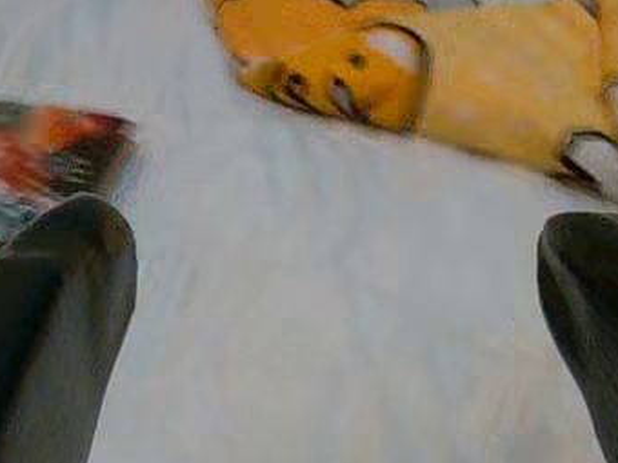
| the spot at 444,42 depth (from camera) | 419mm |
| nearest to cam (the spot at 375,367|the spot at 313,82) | The spot at 375,367 |
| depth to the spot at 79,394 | 82mm |
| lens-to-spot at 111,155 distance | 341mm |
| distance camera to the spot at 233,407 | 274mm |
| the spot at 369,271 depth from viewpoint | 332mm |
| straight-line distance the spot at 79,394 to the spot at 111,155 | 272mm |
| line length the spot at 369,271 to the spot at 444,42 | 160mm |
